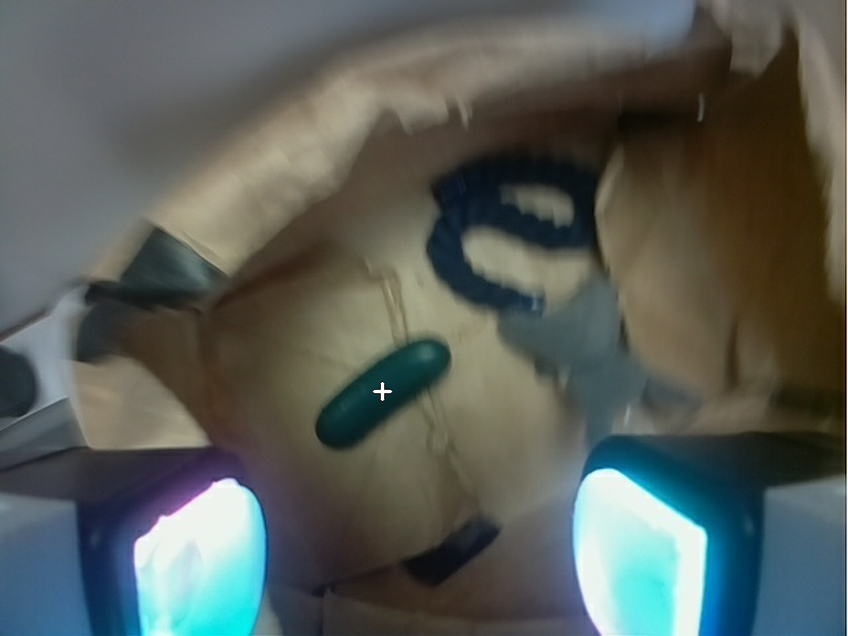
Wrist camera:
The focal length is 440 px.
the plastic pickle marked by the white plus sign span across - 23 millimeters
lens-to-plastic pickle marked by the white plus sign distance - 194 millimeters
